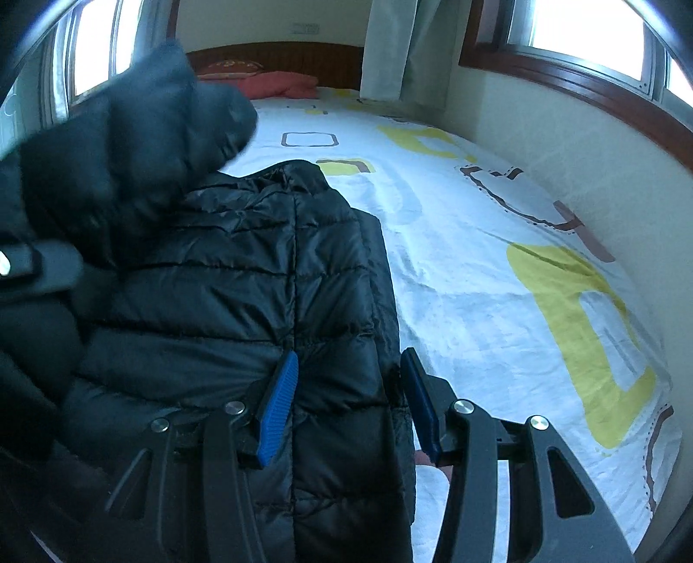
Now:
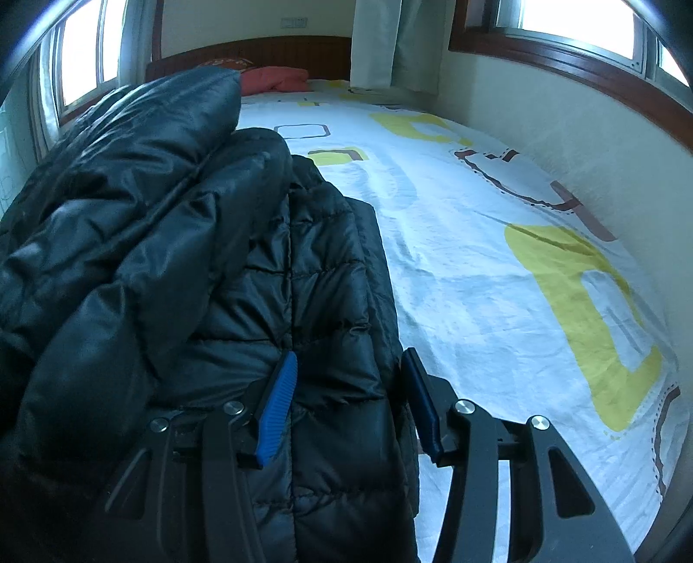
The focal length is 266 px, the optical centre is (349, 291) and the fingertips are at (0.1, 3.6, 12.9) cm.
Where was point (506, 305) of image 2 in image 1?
[504, 322]
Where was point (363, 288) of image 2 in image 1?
[368, 295]
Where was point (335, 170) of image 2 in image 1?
[341, 181]
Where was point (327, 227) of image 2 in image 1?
[333, 232]
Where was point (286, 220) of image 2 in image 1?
[292, 223]
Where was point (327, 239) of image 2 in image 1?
[332, 245]
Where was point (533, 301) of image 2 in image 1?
[530, 320]
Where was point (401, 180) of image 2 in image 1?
[406, 195]
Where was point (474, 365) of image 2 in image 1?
[471, 380]
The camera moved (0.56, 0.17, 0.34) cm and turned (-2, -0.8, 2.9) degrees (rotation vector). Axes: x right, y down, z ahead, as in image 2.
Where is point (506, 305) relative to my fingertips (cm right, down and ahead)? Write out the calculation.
In image 1: (504, 322)
Lens distortion: too large to triangulate
Depth by eye ≈ 19.1 cm
Right of the camera ≈ 13.0 cm
Down from the camera ≈ 1.1 cm
From the fingertips = (right, down, depth) - fingertips = (13.0, 1.1, 19.1) - (0.1, 3.6, 12.9) = (12.9, -2.5, 6.2) cm
Would closing now pinch that exact spot? no
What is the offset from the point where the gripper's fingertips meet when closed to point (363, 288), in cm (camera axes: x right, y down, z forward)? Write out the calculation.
In image 1: (368, 295)
Lens distortion: small
With the camera's turn undone = (368, 295) rotated by (2, 0.8, -2.9) degrees = (372, 285)
Disparity in x = 372 - 363 = 9 px, too small to triangulate
Depth by eye ≈ 14.5 cm
Right of the camera = (x - centre x) * depth / focal length = (363 - 349) * 14.5 / 266 = 0.8 cm
Down from the camera = (y - centre y) * depth / focal length = (288 - 291) * 14.5 / 266 = -0.2 cm
From the fingertips = (right, down, depth) - fingertips = (0.8, -0.2, 14.5) - (0.1, 3.6, 12.9) = (0.7, -3.8, 1.6) cm
Would closing now pinch that exact spot? no
